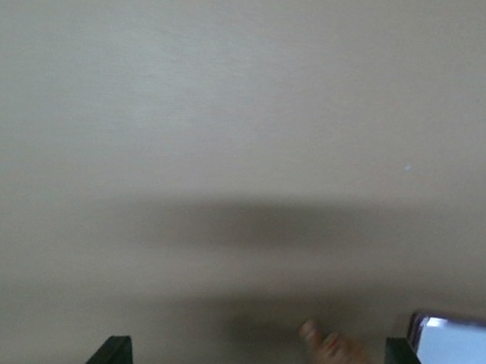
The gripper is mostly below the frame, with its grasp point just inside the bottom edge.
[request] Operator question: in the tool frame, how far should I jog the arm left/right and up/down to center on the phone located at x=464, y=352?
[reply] right: 134 millimeters, down: 66 millimeters
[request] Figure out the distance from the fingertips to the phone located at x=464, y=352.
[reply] 198 millimeters
